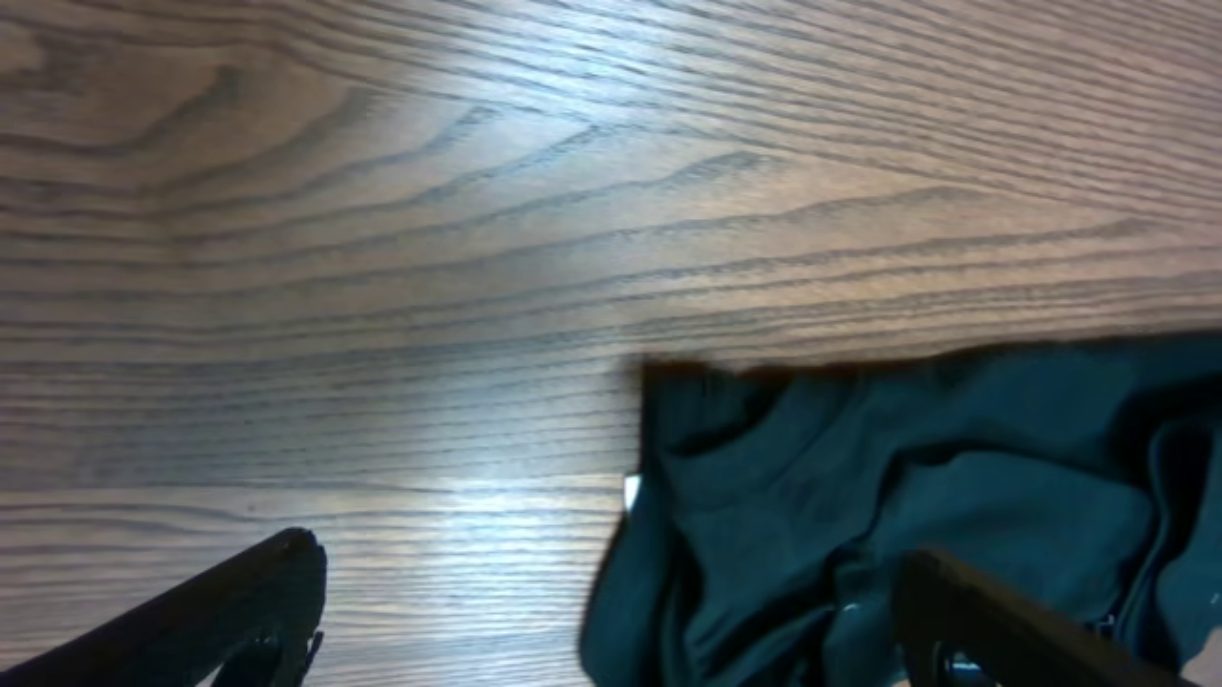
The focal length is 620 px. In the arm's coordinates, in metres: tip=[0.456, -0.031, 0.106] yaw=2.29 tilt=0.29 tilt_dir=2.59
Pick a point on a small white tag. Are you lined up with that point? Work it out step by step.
Small white tag: at (634, 491)
Going straight down, the gripper lands at: (511, 324)
Gap right in the image ~ 0.043 m
Gap up in the image ~ -0.071 m
Image right, in the arm's axes = (cos(yaw), sin(yaw)) = (cos(2.29), sin(2.29)) = (-0.659, 0.752)
Image up, in the arm's axes = (-sin(yaw), cos(yaw)) = (-0.752, -0.659)
Move = gap right * image right + gap up * image up = 0.043 * (-0.659, 0.752) + (-0.071) * (-0.752, -0.659) = (0.025, 0.079) m
Target = tip + move = (0.456, -0.031) + (0.025, 0.079) = (0.481, 0.048) m
Distance to move = sqrt(0.025**2 + 0.079**2) = 0.083 m
Lined up (within 0.02 m)? 0.083 >= 0.02, so no
